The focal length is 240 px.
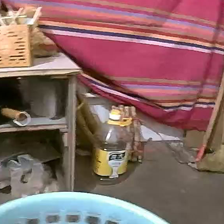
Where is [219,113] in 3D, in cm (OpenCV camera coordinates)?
(66.2, -2.3, 138.5)

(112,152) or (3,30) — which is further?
(112,152)

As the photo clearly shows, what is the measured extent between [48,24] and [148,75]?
53.4 cm

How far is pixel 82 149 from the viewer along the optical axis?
1179 mm

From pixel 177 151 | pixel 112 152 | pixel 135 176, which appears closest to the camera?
pixel 112 152

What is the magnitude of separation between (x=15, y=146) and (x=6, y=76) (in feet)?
1.336

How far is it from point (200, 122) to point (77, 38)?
90.7cm

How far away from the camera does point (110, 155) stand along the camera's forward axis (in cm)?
102.5

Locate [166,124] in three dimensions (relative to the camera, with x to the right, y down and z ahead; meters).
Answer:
(0.327, 0.064, 1.423)

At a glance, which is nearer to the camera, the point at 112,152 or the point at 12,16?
the point at 12,16

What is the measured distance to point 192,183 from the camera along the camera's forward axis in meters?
1.183

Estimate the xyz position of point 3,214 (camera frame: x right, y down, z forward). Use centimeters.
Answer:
(-10.7, 10.2, 20.9)

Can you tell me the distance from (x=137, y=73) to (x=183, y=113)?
1.334ft

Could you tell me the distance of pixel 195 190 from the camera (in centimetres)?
113.2

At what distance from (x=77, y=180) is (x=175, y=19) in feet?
3.072

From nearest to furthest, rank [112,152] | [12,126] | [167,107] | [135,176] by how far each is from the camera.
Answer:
[12,126], [112,152], [135,176], [167,107]

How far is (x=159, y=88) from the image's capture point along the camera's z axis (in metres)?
1.260

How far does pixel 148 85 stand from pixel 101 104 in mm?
261

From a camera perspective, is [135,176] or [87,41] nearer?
[87,41]

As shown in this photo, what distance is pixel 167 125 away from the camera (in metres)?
1.455

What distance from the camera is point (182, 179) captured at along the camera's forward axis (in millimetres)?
1206

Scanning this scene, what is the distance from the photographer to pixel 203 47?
1264 mm

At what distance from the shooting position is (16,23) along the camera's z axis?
669mm
